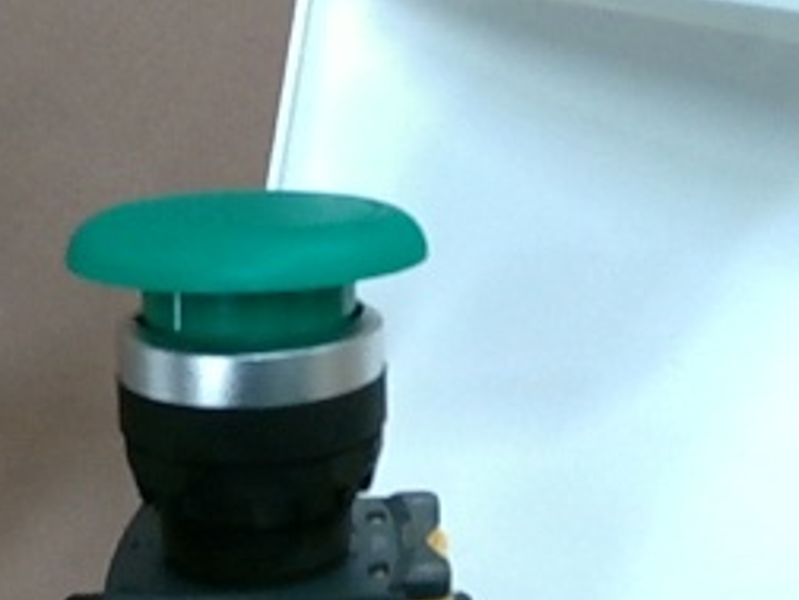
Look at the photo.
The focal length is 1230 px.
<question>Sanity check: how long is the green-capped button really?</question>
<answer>34 mm.</answer>
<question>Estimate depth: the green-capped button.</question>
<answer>124 mm.</answer>
